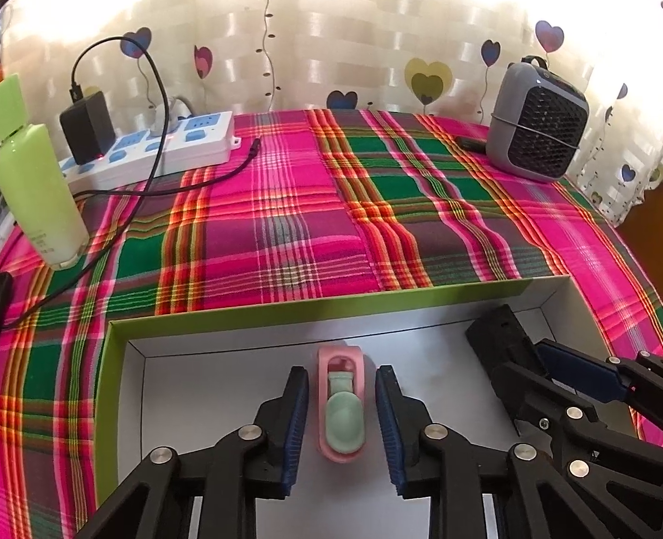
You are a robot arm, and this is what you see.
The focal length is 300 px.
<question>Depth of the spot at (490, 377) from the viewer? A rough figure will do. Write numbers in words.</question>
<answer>Thirteen centimetres.</answer>
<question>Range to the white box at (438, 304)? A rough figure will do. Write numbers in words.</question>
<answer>Thirteen centimetres.</answer>
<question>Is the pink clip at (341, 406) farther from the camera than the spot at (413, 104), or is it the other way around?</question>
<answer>The spot at (413, 104).</answer>
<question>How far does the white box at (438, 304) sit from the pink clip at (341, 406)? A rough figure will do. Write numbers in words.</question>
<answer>Six centimetres.</answer>
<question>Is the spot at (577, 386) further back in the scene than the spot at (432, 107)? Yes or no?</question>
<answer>No.</answer>
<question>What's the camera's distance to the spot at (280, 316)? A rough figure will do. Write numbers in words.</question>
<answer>Twelve centimetres.</answer>
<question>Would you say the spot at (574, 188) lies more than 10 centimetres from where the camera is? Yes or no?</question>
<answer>Yes.</answer>
